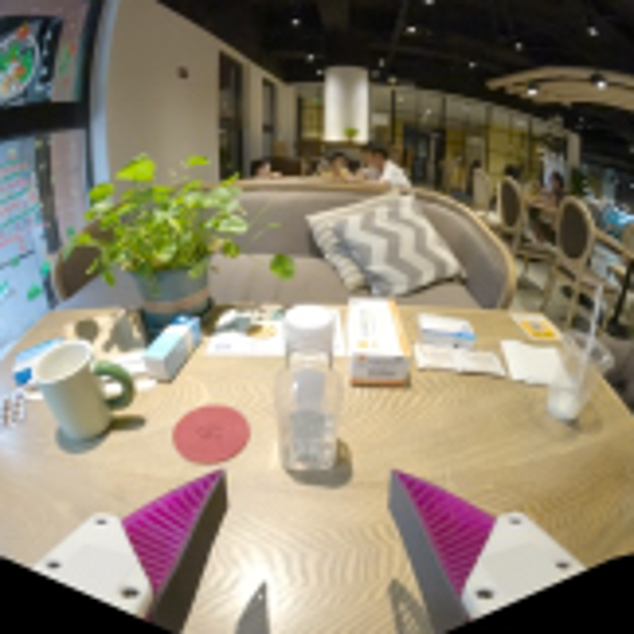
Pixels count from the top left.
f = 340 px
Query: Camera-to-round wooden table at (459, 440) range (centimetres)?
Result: 35.4 cm.
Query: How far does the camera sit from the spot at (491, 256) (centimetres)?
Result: 114.1 cm.
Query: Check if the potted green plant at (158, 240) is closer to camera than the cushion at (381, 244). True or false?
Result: True.
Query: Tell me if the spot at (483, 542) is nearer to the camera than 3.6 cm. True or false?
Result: False.
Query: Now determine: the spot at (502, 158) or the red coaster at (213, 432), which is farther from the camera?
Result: The spot at (502, 158).
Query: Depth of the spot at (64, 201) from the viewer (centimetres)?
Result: 134.8 cm.
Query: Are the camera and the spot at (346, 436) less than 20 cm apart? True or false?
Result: False.
